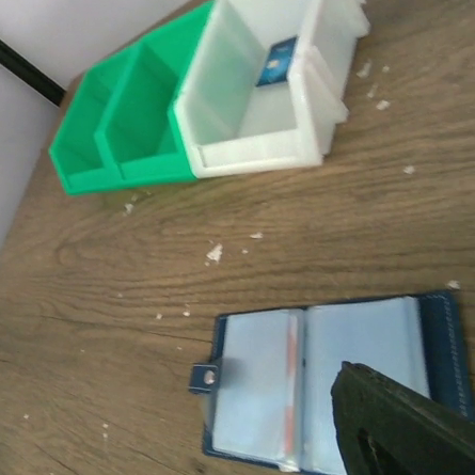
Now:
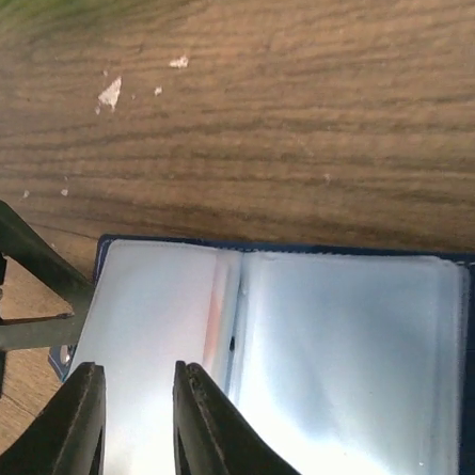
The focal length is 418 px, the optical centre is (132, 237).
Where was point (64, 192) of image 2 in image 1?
[186, 314]
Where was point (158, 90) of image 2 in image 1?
[245, 251]
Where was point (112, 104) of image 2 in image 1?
[216, 259]
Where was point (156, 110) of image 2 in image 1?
[244, 263]
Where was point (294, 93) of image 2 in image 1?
[324, 252]
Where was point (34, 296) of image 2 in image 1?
[166, 382]
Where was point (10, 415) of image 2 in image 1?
[148, 469]
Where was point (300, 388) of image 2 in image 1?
hidden
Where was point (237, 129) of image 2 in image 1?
[293, 272]
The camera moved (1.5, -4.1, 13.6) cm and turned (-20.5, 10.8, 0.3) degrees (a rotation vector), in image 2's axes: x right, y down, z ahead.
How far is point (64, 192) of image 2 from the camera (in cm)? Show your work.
Same point in image 1: (186, 314)
Lens distortion: small
Without the rotation = (186, 314) rotated by (20.5, -10.8, -0.3) degrees = (106, 162)
Shift in x = 106 - 64 = 42 px
Pixels from centre = 106 - 132 = -26 px
Depth = (focal length × move right - pixels from centre × move ahead) / shift = (418 × 1.5 - (-26) × 13.6) / 42 = (627 - (-353.6)) / 42 = 980.6 / 42 = 23.3 cm
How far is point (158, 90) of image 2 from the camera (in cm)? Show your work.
Same point in image 1: (245, 251)
Lens distortion: small
Without the rotation = (245, 251) rotated by (20.5, -10.8, -0.3) degrees = (166, 98)
Shift in x = 166 - 158 = 8 px, too small to triangulate
Depth by eye ≈ 20.6 cm
